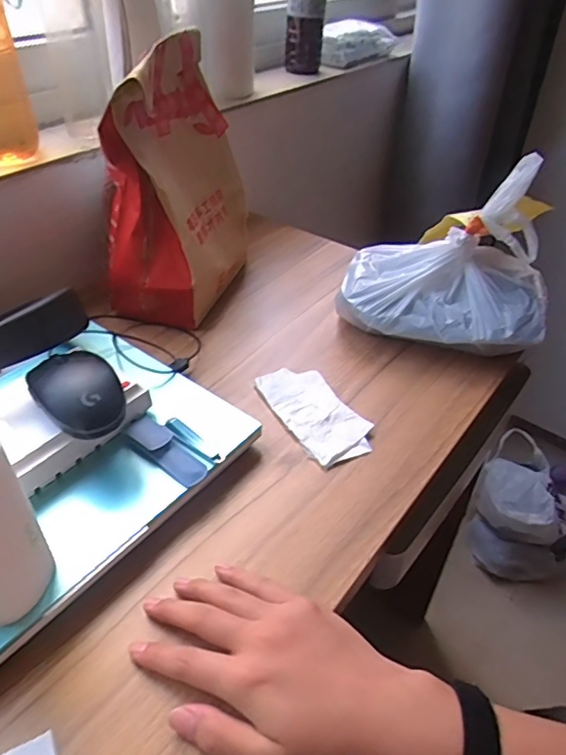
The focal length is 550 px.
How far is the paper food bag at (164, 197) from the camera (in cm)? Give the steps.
Endpoints: (164, 37), (185, 329)
Real span ≈ 33.0 cm
Span in pixels = √((185 − 164)² + (329 − 37)²) = 293 px
Distance = focal length × real span / span in pixels = 550 × 33.0 / 293 = 61.9 cm
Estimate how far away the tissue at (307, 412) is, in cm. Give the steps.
Endpoints: (271, 372), (360, 457)
Real span ≈ 11.8 cm
Span in pixels = √((360 − 271)² + (457 − 372)²) = 123 px
Distance = focal length × real span / span in pixels = 550 × 11.8 / 123 = 52.8 cm
